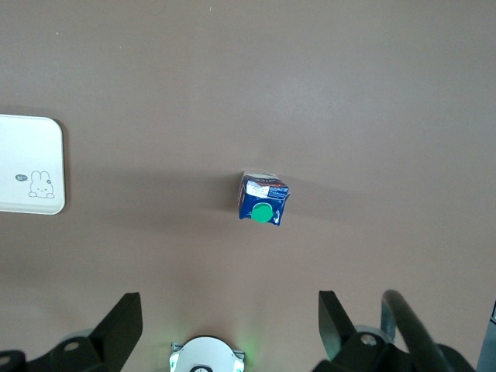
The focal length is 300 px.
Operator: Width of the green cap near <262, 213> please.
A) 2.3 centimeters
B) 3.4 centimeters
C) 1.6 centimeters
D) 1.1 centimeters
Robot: B
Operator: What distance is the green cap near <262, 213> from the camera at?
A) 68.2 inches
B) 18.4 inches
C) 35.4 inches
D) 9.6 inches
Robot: B
